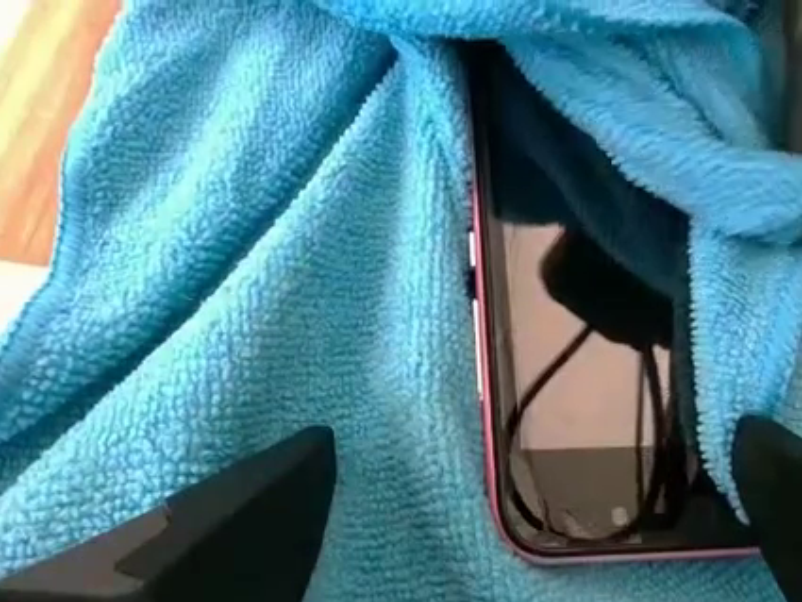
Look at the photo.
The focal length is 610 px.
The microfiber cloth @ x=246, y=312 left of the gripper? Yep
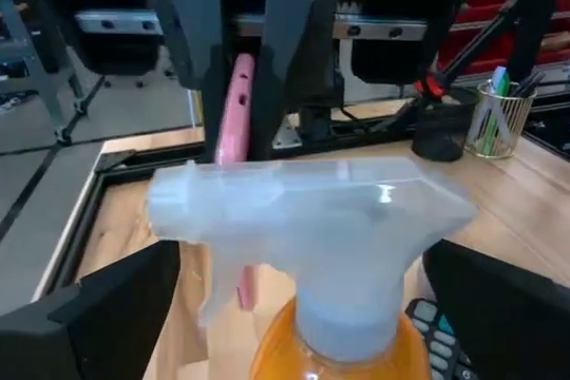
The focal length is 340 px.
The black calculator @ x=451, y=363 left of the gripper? Nope
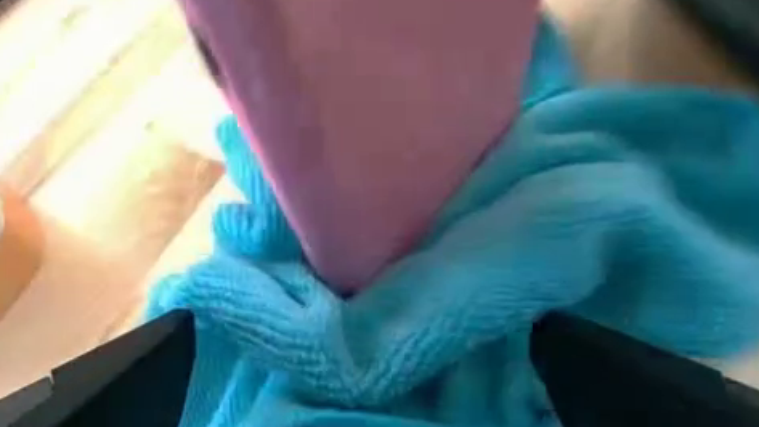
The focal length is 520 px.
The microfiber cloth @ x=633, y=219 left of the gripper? Nope
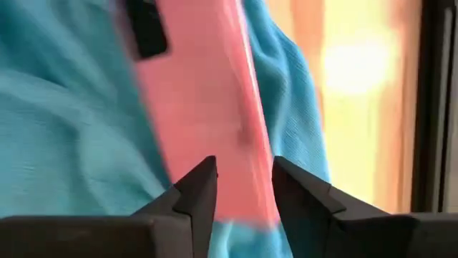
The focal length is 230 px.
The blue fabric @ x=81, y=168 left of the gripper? Yep
